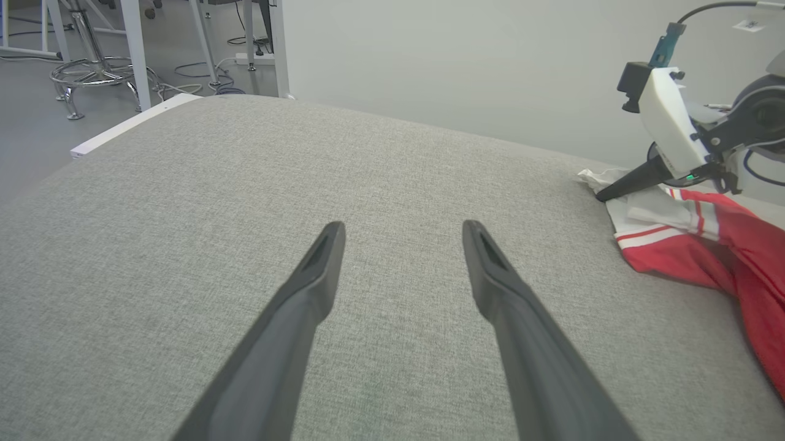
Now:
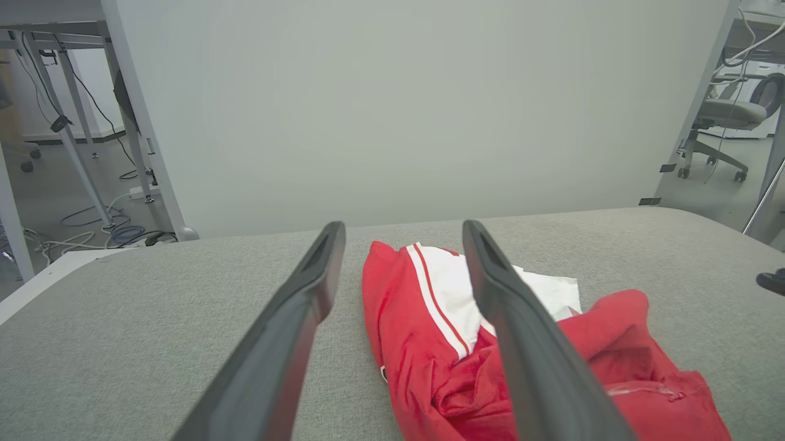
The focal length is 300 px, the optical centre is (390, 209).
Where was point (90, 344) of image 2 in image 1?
[210, 162]
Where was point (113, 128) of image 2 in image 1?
out of view
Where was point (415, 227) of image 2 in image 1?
[541, 151]
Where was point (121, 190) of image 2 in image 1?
[228, 53]
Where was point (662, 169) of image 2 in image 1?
out of view
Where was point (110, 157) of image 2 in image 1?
[221, 19]
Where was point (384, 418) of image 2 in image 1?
hidden
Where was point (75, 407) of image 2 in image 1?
[193, 211]
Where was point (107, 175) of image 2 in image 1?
[217, 36]
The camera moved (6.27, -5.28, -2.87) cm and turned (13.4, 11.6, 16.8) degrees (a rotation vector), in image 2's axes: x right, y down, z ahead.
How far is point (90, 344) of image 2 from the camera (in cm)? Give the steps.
Same point in image 1: (210, 162)
Lens distortion: too large to triangulate
Depth by eye ≈ 26.6 cm
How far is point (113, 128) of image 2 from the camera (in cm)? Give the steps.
Same point in image 1: out of view, so can't triangulate
Depth by eye ≈ 249.9 cm
